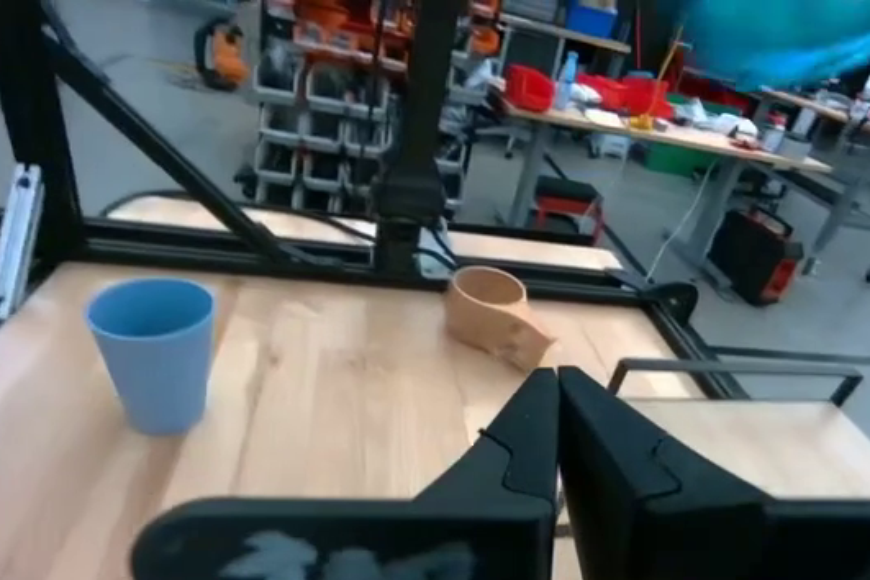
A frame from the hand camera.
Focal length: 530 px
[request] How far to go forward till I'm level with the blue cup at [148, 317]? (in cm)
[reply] 28.7cm.
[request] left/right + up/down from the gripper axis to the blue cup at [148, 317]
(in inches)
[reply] 11.5in to the left and 4.1in down.
